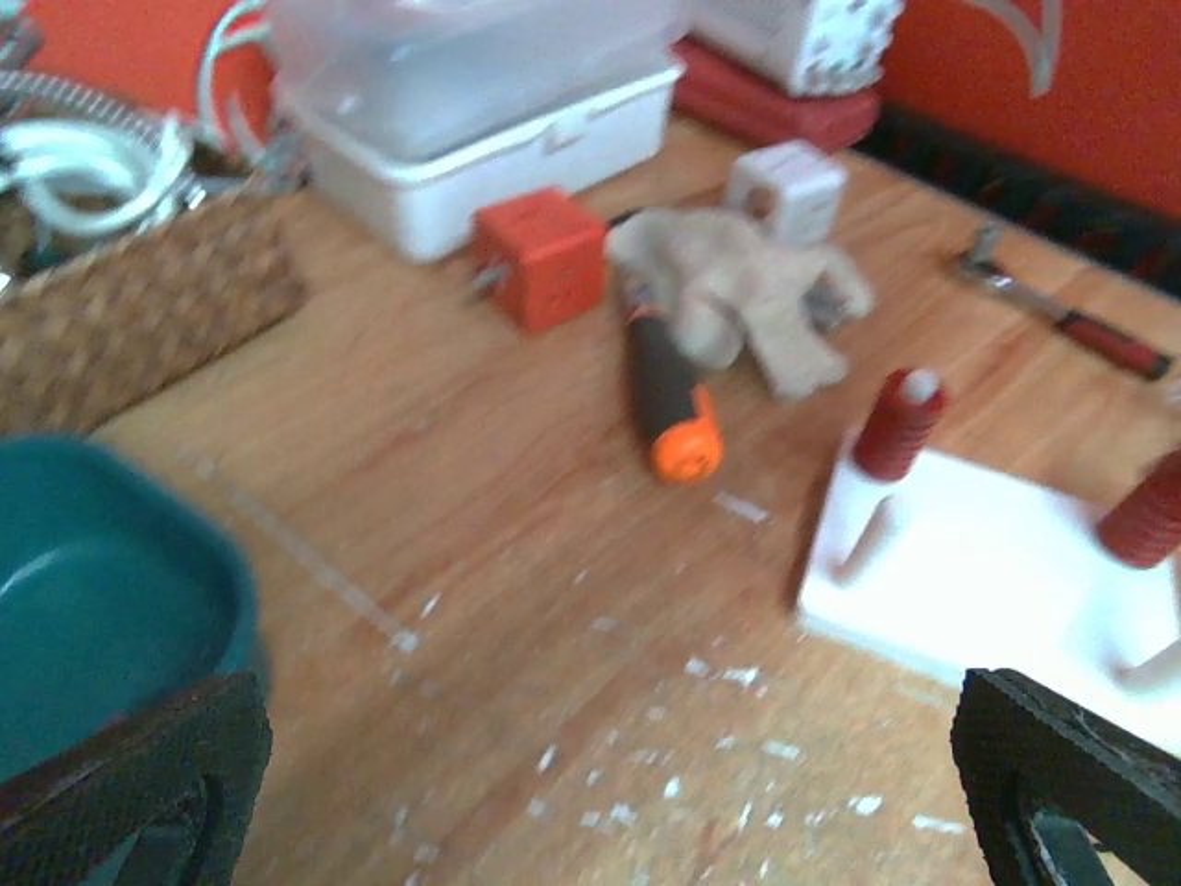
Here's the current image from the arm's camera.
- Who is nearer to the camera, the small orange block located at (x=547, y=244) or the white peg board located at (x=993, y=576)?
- The white peg board
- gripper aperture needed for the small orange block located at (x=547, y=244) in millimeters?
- 63 millimetres
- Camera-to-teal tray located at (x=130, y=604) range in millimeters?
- 306 millimetres
